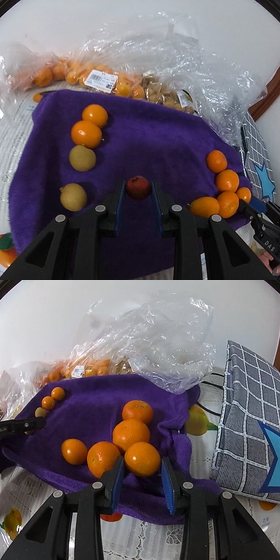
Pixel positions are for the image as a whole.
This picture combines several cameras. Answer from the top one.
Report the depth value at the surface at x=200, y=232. 5.9 cm
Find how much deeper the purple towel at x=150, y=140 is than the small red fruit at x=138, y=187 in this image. 8.9 cm
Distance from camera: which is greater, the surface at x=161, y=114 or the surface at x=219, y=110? the surface at x=219, y=110
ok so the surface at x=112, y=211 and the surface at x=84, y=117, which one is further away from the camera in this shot the surface at x=84, y=117
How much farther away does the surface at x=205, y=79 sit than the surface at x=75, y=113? 8.9 cm
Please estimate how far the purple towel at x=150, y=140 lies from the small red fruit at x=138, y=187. 10.0 cm
